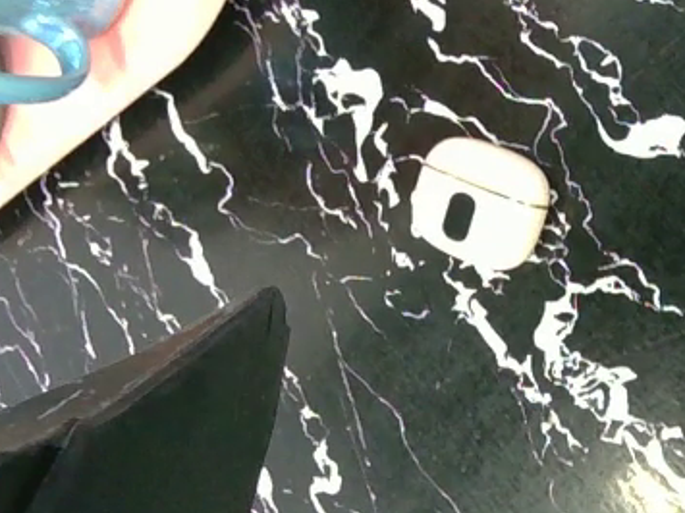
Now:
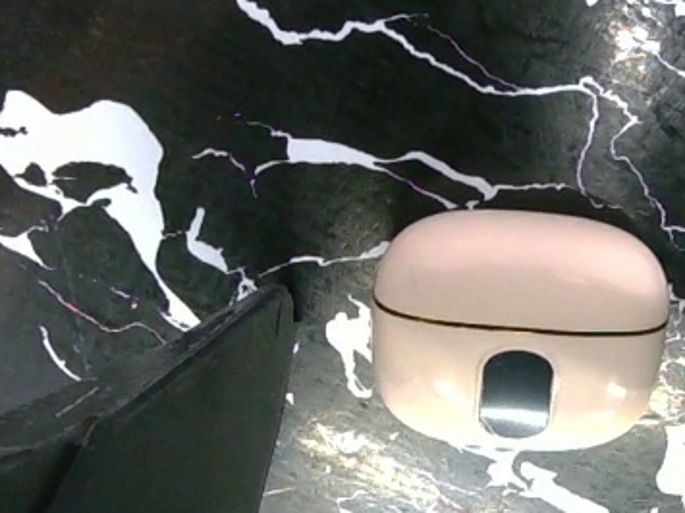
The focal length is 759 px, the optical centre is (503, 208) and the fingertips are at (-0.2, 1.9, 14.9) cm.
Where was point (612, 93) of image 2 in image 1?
[558, 109]
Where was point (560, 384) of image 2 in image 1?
[477, 215]
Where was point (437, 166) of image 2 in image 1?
[479, 126]
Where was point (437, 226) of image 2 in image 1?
[461, 140]
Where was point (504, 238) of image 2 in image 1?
[485, 150]
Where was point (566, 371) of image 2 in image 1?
[481, 208]
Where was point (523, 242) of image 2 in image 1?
[490, 153]
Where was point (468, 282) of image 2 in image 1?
[459, 159]
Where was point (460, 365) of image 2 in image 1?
[442, 194]
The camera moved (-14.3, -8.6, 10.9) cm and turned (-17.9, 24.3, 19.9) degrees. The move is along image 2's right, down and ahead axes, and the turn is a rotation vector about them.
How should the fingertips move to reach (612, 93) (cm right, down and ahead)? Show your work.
In image 1: (558, 109)
Lens distortion: small
With the camera's turn undone = (558, 109) rotated by (17.9, -24.3, -19.9) degrees = (124, -121)
Parallax in x = 124 − 612 = -488 px
Pixels from centre = 124 − 503 = -379 px
Depth = (focal length × move right − pixels from centre × move ahead) / parallax = (759 × (-14.3) − (-379) × 10.9) / (-488) = (-10853.7 − (-4131.1)) / (-488) = -6722.6 / (-488) = 13.8 cm
Right of the camera = (x − centre x) × depth / focal length = (612 − 503) × 13.8 / 759 = 2.0 cm
Down from the camera = (y − centre y) × depth / focal length = (93 − 208) × 13.8 / 759 = -2.1 cm
From the fingertips = (right, down, depth) − fingertips = (2.0, -2.1, 13.8) − (-0.2, 1.9, 14.9) = (2.2, -4.0, -1.1) cm
Would closing now pinch that exact spot? no
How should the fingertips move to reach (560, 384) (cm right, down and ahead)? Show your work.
In image 1: (477, 215)
Lens distortion: small
With the camera's turn undone = (477, 215) rotated by (17.9, -24.3, -19.9) degrees = (82, 32)
Parallax in x = 82 − 560 = -478 px
Pixels from centre = 82 − 503 = -421 px
Depth = (focal length × move right − pixels from centre × move ahead) / parallax = (759 × (-14.3) − (-421) × 10.9) / (-478) = (-10853.7 − (-4588.9)) / (-478) = -6264.8 / (-478) = 13.1 cm
Right of the camera = (x − centre x) × depth / focal length = (560 − 503) × 13.1 / 759 = 1.0 cm
Down from the camera = (y − centre y) × depth / focal length = (384 − 208) × 13.1 / 759 = 3.0 cm
From the fingertips = (right, down, depth) − fingertips = (1.0, 3.0, 13.1) − (-0.2, 1.9, 14.9) = (1.2, 1.1, -1.8) cm
Would closing now pinch that exact spot? yes
